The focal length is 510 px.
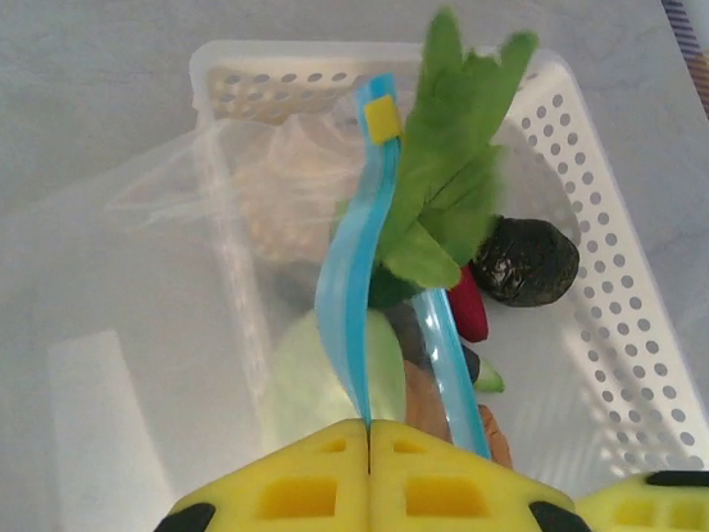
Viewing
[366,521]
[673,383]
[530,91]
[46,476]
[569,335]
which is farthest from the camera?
[569,335]

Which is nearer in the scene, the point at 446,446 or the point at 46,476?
the point at 446,446

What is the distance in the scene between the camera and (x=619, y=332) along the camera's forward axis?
34.7 centimetres

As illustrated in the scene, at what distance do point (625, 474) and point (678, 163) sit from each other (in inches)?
12.87

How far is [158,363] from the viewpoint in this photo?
0.261m

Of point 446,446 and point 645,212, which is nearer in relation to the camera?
point 446,446

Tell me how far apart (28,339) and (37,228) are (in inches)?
2.19

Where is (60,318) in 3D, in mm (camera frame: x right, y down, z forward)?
(-144, 26, 249)

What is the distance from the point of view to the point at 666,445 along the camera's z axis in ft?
1.076

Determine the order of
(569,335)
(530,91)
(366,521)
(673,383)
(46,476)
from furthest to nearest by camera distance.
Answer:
1. (569,335)
2. (530,91)
3. (673,383)
4. (46,476)
5. (366,521)

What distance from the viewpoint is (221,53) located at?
0.742 feet

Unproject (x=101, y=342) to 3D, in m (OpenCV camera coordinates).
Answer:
(-0.126, 0.038, 0.253)

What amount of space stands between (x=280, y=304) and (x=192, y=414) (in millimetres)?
72

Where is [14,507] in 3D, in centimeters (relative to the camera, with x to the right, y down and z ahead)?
(-14.9, 10.5, 22.3)

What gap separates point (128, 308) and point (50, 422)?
62mm

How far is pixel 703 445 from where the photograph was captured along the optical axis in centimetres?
30.6

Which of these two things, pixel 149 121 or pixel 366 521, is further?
pixel 149 121

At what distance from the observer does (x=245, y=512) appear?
0.209 feet

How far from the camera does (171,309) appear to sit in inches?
10.65

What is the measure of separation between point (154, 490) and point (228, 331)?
0.085 meters

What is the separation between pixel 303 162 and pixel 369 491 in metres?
0.217

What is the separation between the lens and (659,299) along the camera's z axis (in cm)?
31.9

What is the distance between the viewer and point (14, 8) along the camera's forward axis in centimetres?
27.9
